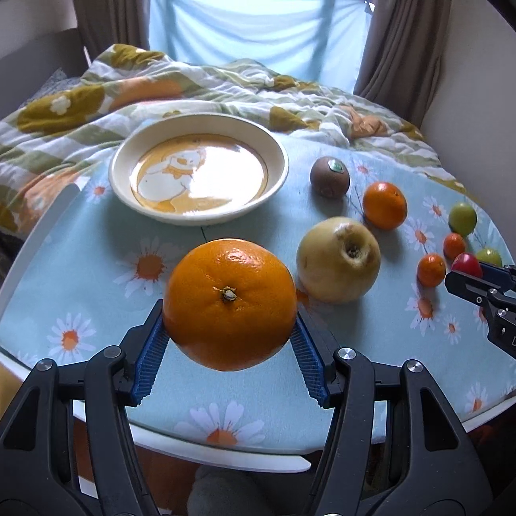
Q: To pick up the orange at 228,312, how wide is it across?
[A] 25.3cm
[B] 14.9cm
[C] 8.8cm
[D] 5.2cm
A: D
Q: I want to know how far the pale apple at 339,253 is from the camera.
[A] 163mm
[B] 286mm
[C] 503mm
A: A
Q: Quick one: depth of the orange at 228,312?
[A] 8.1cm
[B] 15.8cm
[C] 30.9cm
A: A
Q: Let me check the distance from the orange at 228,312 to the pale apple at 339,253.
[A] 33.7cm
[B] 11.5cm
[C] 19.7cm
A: B
